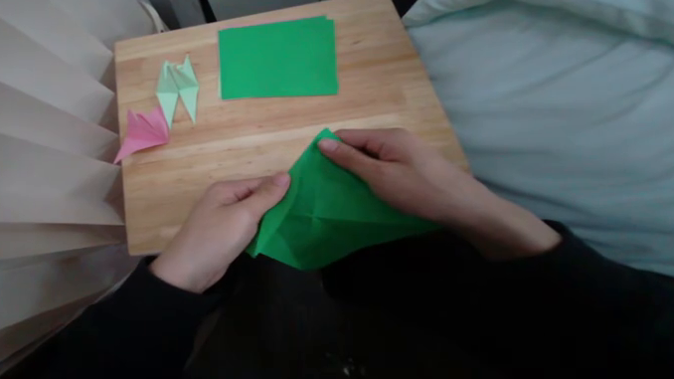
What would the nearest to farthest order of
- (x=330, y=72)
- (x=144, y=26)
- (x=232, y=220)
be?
(x=232, y=220) < (x=330, y=72) < (x=144, y=26)

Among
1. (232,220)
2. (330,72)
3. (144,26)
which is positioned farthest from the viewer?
(144,26)

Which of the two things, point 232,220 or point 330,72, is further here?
point 330,72

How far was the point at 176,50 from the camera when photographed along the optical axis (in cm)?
37.6

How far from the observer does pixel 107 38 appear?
1.199 feet

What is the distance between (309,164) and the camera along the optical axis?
0.846ft

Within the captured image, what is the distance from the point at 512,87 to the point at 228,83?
31.5 centimetres

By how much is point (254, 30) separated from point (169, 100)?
0.175 m

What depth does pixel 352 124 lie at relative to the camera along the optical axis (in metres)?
0.386

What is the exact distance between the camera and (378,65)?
40.4cm

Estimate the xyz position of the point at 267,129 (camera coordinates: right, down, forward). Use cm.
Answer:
(-8.2, -9.6, 37.2)

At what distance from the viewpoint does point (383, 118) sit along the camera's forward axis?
0.391m

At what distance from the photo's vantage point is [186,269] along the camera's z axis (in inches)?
7.55

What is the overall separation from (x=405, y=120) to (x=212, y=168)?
0.791 feet

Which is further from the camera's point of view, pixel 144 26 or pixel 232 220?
pixel 144 26

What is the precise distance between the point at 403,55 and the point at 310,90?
13.0 centimetres

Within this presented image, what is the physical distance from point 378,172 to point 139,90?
13.89 inches

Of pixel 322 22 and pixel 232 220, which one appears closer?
pixel 232 220

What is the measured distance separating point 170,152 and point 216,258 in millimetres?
231

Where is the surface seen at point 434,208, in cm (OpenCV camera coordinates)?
(5.7, 1.5, 22.3)

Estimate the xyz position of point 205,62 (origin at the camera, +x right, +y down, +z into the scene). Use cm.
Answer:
(-17.2, -22.7, 37.6)

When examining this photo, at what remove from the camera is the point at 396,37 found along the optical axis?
1.345 ft

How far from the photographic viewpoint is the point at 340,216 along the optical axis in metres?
0.285
